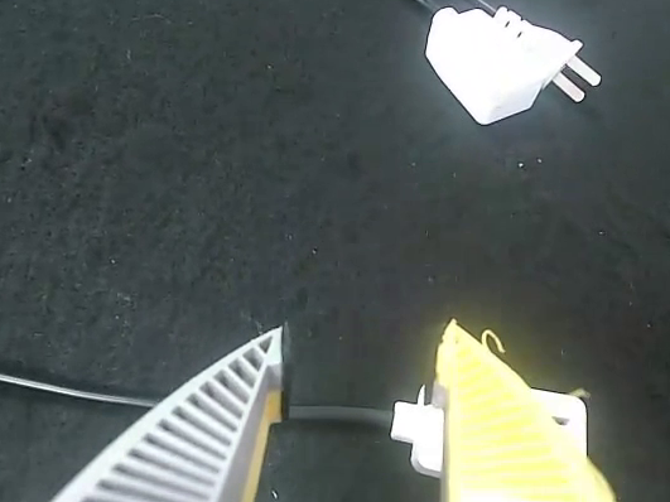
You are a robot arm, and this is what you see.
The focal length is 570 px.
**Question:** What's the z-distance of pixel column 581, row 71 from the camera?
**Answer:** Approximately 240 millimeters.

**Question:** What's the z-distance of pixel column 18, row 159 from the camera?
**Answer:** Approximately 215 millimeters.

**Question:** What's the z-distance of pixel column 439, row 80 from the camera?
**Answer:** Approximately 254 millimeters.

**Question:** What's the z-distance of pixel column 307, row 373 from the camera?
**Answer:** Approximately 187 millimeters.

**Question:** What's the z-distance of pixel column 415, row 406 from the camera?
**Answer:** Approximately 176 millimeters.

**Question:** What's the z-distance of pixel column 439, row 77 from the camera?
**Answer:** Approximately 254 millimeters.

